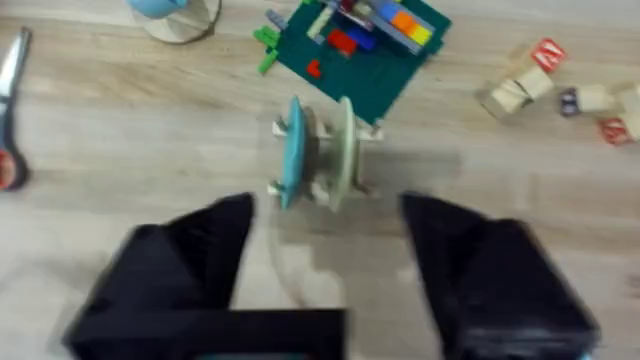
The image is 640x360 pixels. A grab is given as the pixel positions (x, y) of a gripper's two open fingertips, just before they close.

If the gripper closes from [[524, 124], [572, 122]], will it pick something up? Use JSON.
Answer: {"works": false, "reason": "finger_hits_object"}

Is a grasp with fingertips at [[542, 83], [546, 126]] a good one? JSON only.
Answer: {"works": false, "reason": "misses"}

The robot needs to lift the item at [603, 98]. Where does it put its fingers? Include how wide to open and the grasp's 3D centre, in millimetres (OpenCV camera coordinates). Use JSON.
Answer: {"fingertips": [[570, 82], [574, 125]], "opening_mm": 50, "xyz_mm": [287, -82, 424]}

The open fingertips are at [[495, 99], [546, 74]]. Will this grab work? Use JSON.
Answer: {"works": false, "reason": "too_narrow"}

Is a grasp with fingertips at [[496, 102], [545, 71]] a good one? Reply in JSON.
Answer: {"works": false, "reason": "too_narrow"}

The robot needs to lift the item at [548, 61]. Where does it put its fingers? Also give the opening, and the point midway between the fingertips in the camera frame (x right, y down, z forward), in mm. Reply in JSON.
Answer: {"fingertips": [[503, 67], [540, 104]], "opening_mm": 60, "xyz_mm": [230, -104, 426]}

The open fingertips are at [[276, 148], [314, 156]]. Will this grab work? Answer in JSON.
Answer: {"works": true}

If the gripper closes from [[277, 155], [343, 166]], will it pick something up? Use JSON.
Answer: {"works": false, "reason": "blocked"}

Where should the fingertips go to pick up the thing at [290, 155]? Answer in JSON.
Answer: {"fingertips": [[274, 152], [317, 155]]}

